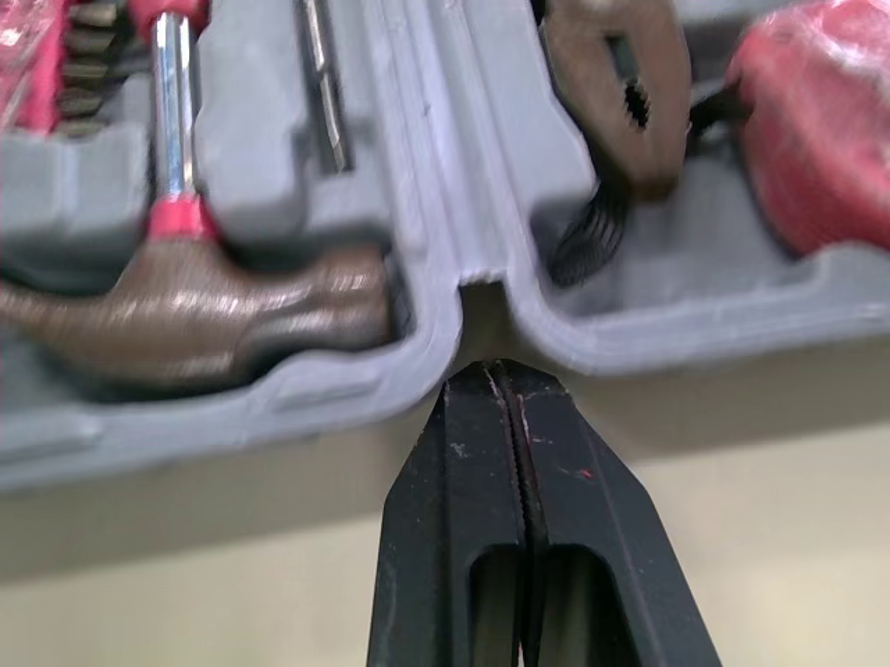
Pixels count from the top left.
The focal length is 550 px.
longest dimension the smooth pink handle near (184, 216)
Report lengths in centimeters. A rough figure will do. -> About 1 centimeter.
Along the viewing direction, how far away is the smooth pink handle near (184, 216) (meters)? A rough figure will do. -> Around 0.10 meters.
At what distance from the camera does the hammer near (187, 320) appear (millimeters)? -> Depth: 89 millimeters.
